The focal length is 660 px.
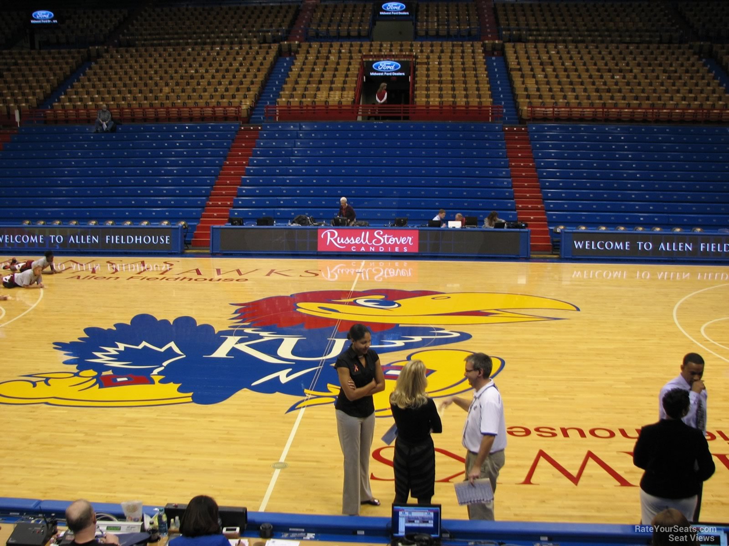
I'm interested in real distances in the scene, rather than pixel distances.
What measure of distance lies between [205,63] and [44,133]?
7607mm

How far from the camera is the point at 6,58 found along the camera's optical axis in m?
32.0

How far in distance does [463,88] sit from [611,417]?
72.9 ft

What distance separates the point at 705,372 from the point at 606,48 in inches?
949

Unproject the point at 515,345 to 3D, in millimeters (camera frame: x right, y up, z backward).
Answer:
(2394, -1148, -10461)

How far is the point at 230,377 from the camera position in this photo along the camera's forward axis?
891cm

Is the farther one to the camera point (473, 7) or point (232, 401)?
point (473, 7)

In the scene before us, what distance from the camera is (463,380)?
876 cm

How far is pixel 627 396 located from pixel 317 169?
17877 mm

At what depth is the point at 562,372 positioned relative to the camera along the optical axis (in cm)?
908

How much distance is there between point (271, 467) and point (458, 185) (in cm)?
1841

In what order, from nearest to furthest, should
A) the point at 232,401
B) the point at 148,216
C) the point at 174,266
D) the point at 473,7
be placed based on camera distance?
the point at 232,401 < the point at 174,266 < the point at 148,216 < the point at 473,7

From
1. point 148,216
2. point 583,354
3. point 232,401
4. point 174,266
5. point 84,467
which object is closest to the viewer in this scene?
point 84,467

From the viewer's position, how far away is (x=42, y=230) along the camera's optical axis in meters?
20.7

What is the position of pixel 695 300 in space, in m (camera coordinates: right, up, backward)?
(7.12, -0.58, -14.16)

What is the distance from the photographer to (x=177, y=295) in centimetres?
1409

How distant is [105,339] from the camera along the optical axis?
10.7 m

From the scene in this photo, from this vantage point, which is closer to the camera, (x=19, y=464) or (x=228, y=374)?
(x=19, y=464)

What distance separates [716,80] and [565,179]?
9.41 metres

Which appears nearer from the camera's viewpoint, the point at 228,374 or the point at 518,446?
the point at 518,446

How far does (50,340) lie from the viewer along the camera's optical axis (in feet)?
34.8

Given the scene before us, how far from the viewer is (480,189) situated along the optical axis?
23.3 meters

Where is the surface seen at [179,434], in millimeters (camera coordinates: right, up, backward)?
(-1982, -1729, -7043)
